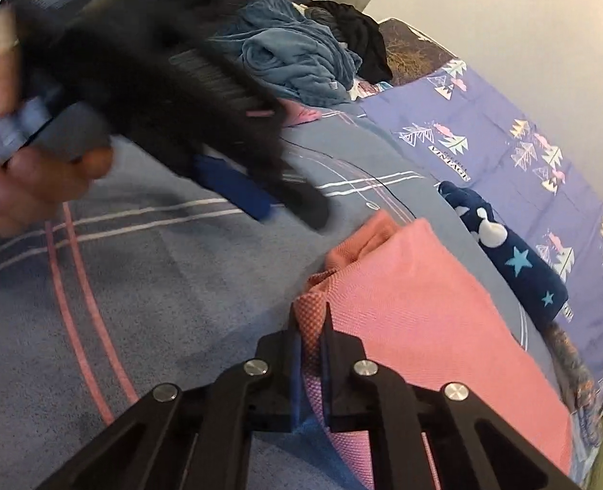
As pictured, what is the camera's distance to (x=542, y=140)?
2.926 ft

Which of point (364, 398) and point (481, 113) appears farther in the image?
point (481, 113)

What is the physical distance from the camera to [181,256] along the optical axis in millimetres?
156

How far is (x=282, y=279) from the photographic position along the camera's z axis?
182 mm

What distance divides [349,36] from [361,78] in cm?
20.4

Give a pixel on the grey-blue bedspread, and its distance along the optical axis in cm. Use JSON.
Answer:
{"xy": [155, 315], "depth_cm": 12.6}

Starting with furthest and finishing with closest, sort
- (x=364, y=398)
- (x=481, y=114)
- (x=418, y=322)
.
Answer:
(x=481, y=114) → (x=418, y=322) → (x=364, y=398)

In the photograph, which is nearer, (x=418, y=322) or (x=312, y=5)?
(x=418, y=322)

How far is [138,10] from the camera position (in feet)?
0.18

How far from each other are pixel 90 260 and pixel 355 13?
1.38 m

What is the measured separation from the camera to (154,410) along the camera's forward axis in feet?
0.19

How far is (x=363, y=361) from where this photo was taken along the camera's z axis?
7.8cm

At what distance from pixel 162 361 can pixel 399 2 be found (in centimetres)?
197.8

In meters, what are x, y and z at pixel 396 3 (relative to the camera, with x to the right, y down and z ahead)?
(0.564, -1.448, 1.248)

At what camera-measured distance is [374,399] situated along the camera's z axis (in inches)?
2.60

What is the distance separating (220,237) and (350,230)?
0.406ft

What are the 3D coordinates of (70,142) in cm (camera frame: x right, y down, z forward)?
(-8.7, -3.7, 8.0)

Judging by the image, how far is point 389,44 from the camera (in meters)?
1.14

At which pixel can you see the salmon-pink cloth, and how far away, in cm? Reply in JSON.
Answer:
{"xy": [427, 315], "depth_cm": 18.3}
